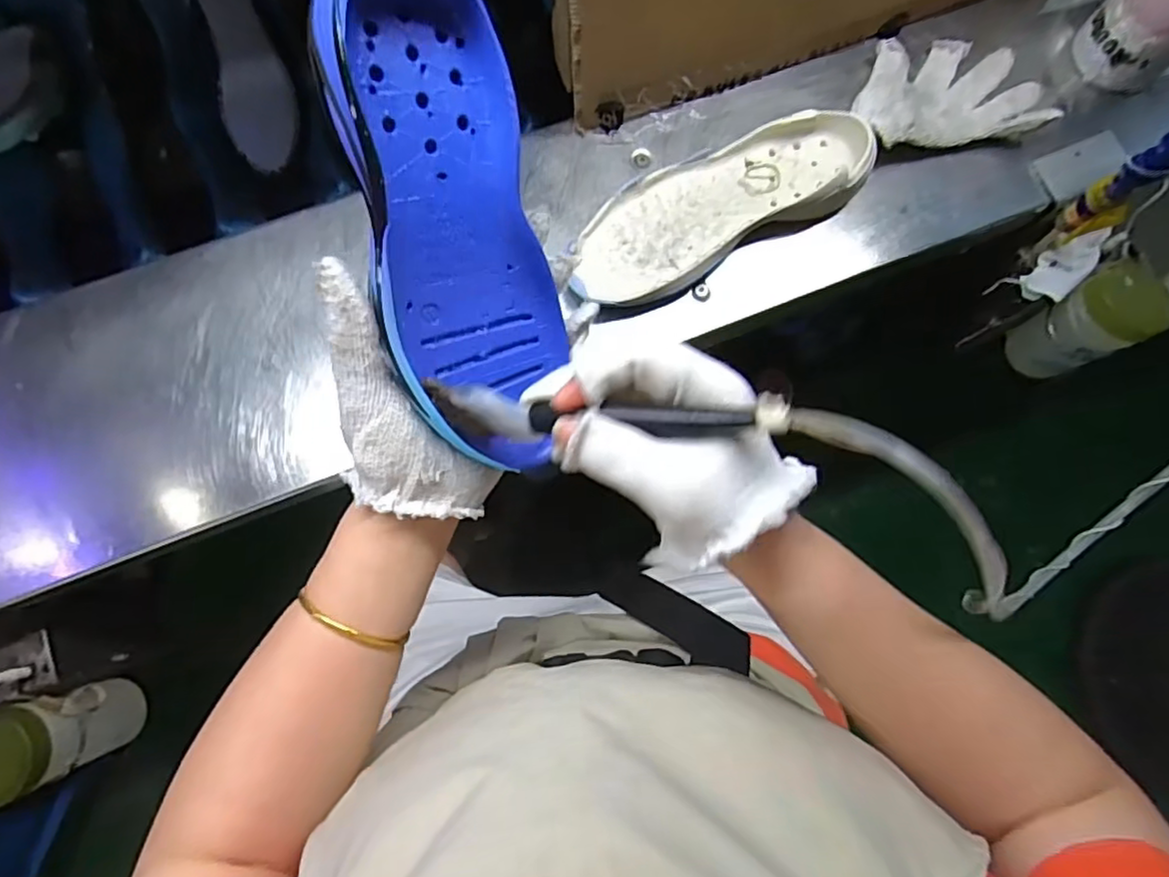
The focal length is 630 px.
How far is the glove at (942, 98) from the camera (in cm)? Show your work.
Edge pixels: (851, 111), (1062, 111)
Real size ~ 19.1 cm
Apparent size = 1062 - 851 = 211 px
Depth = focal length * real size / apparent size = 630 * 19.1 / 211 = 57.0 cm
